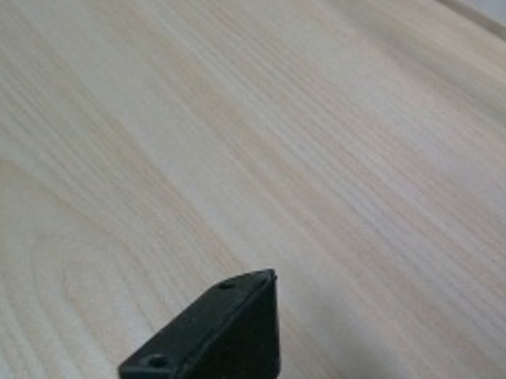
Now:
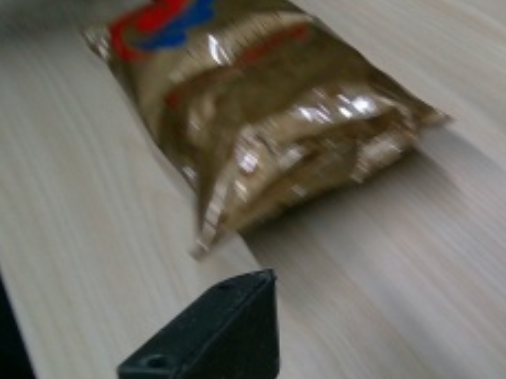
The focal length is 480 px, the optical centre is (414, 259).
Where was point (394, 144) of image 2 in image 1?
moved
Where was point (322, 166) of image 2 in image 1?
moved
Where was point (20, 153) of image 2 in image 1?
out of view
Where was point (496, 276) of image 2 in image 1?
[341, 183]
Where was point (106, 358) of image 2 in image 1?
out of view
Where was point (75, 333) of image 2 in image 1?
out of view
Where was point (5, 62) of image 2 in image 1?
out of view
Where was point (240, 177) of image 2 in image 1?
moved
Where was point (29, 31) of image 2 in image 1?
out of view
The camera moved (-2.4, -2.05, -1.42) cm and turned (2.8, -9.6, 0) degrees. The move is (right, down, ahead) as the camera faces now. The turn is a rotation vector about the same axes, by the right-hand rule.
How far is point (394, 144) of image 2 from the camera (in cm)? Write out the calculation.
Match in image 1: it moved, so can't triangulate
Estimated depth ≈ 17.1 cm
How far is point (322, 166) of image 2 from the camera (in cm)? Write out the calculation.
Match in image 1: it moved, so can't triangulate
Estimated depth ≈ 16.3 cm
